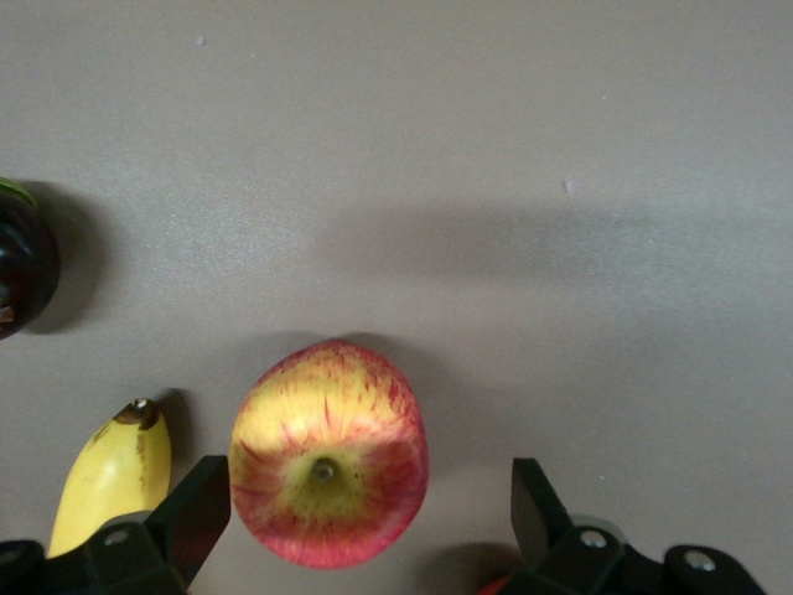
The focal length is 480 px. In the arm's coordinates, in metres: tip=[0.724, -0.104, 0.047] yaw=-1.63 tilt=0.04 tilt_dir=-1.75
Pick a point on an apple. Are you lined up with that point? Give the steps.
Apple: at (328, 454)
Going straight down, the gripper lands at: (370, 484)
Offset right in the image ≈ -0.012 m
Offset up in the image ≈ 0.015 m
Image right, in the arm's axes = (cos(yaw), sin(yaw)) = (cos(-1.63), sin(-1.63)) = (-0.059, -0.998)
Image up, in the arm's axes = (-sin(yaw), cos(yaw)) = (0.998, -0.059)
Move = offset right × image right + offset up × image up = -0.012 × (-0.059, -0.998) + 0.015 × (0.998, -0.059) = (0.016, 0.011) m
Target = tip + move = (0.724, -0.104) + (0.016, 0.011) = (0.740, -0.093) m
Length of the move = √(0.016² + 0.011²) = 0.019 m
Lined up (within 0.02 m)? 0.019 < 0.02, so yes
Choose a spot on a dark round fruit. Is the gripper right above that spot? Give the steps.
Dark round fruit: at (19, 267)
Going straight down, the gripper lands at: (370, 484)
Offset right in the image ≈ -0.121 m
Offset up in the image ≈ 0.076 m
Image right, in the arm's axes = (cos(yaw), sin(yaw)) = (cos(-1.63), sin(-1.63)) = (-0.059, -0.998)
Image up, in the arm's axes = (-sin(yaw), cos(yaw)) = (0.998, -0.059)
Move = offset right × image right + offset up × image up = -0.121 × (-0.059, -0.998) + 0.076 × (0.998, -0.059) = (0.083, 0.116) m
Target = tip + move = (0.724, -0.104) + (0.083, 0.116) = (0.807, 0.012) m
Length of the move = √(0.083² + 0.116²) = 0.143 m
Lined up (within 0.02 m)? 0.143 ≥ 0.02, so no
